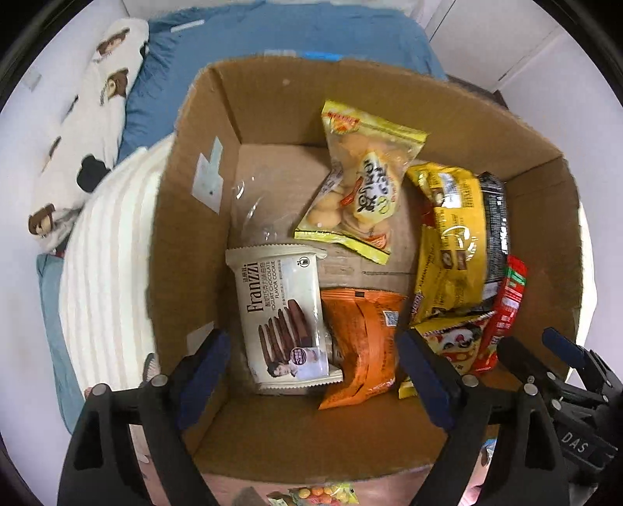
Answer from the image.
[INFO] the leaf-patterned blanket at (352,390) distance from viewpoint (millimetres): Not found.
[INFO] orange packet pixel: (361,346)
